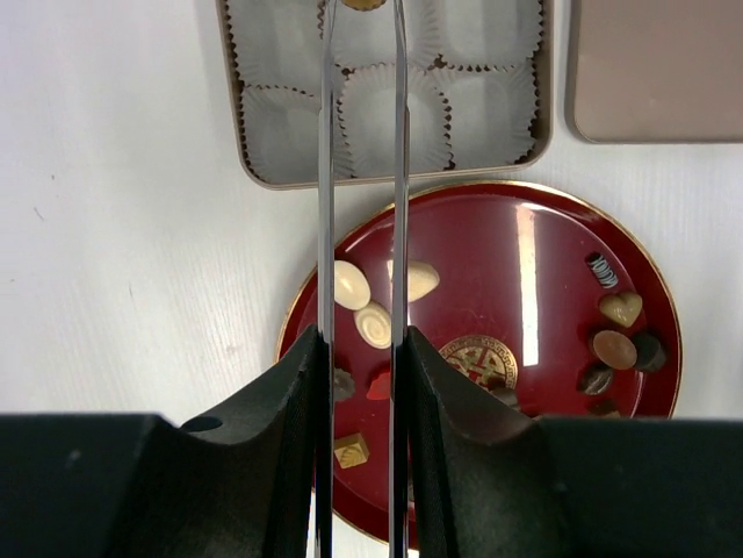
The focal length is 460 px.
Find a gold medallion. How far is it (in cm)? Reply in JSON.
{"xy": [481, 357], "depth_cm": 35.3}
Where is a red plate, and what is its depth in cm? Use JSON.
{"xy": [506, 244], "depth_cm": 33.2}
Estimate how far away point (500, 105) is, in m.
0.309
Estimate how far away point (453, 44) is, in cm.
29.9
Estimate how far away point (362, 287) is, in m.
0.322
